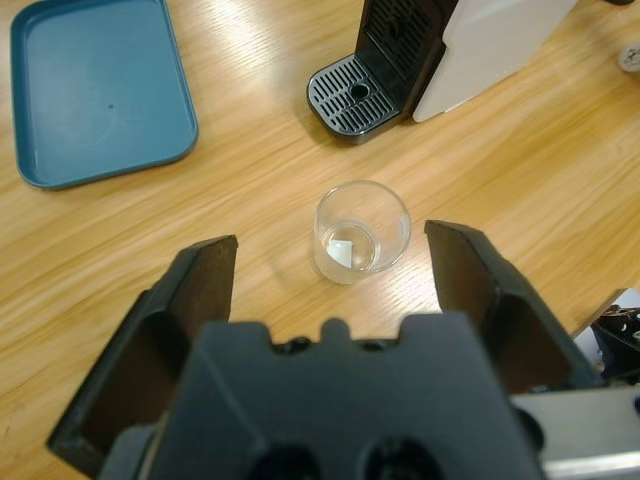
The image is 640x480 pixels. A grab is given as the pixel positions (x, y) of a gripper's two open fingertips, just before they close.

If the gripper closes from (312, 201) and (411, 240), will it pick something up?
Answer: Yes

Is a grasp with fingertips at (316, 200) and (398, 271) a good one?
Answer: Yes

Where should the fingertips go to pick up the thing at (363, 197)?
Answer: [[317, 195], [410, 257]]

